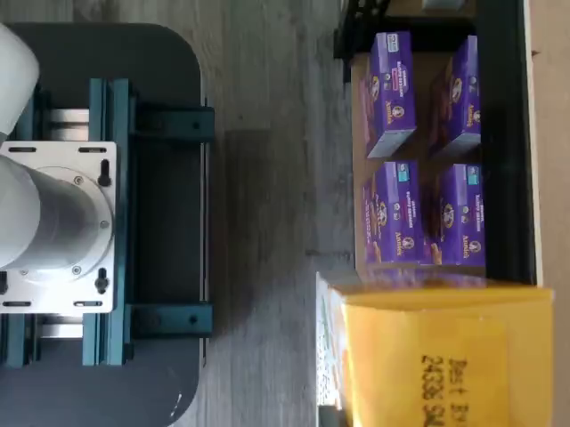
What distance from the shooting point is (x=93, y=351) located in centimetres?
58.7

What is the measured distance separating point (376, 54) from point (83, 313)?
20.36 inches

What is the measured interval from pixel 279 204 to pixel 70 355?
47.2cm

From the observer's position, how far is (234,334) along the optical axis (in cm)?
97.3

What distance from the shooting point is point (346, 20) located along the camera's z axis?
0.88m

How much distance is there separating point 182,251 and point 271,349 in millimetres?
377

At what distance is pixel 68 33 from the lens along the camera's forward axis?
0.68 m

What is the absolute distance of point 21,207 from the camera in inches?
16.15

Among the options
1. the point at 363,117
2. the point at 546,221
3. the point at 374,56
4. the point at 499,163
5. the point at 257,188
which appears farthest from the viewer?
the point at 257,188

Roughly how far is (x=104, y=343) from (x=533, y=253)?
47.2 centimetres

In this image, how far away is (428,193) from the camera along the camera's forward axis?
33.83 inches

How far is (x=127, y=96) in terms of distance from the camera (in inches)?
24.06

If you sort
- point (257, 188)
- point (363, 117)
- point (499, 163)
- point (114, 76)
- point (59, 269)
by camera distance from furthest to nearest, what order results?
point (257, 188) > point (363, 117) > point (114, 76) > point (59, 269) > point (499, 163)

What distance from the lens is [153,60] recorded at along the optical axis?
680 millimetres

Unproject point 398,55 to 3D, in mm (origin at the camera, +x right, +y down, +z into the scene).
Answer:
(146, -232, 746)

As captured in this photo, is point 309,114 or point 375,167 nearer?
point 375,167

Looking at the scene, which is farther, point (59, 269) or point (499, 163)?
point (59, 269)

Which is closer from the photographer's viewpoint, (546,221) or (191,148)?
(546,221)

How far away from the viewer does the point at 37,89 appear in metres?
0.63

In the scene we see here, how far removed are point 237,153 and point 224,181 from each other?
5.7cm

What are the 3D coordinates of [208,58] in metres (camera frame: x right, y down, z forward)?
(-0.160, -0.315, 1.027)

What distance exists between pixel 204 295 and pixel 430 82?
56.1cm

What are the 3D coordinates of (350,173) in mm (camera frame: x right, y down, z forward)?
(109, -93, 1012)
